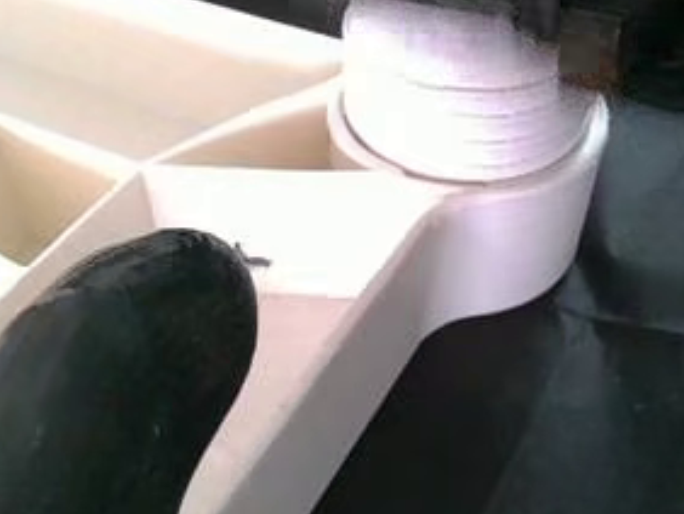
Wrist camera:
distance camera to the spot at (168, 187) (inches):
7.2
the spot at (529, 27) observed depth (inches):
5.0
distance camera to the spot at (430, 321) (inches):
8.3
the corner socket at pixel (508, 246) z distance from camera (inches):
7.8
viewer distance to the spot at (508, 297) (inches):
8.5
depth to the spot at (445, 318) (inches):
8.5
